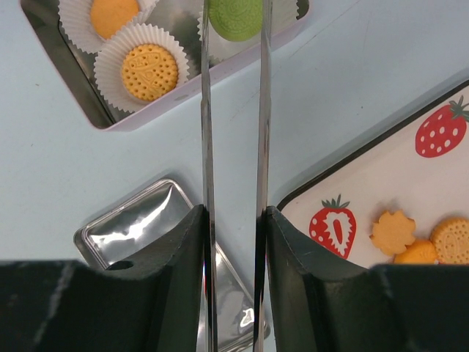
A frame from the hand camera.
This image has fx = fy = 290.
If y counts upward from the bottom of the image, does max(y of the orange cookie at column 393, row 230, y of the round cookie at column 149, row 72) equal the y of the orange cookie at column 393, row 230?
no

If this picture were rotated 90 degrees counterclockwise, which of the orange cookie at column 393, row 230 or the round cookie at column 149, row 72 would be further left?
the round cookie

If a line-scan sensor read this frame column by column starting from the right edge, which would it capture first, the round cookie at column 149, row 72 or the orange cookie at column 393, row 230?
the orange cookie

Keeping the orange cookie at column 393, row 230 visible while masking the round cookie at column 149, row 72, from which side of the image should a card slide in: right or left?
left

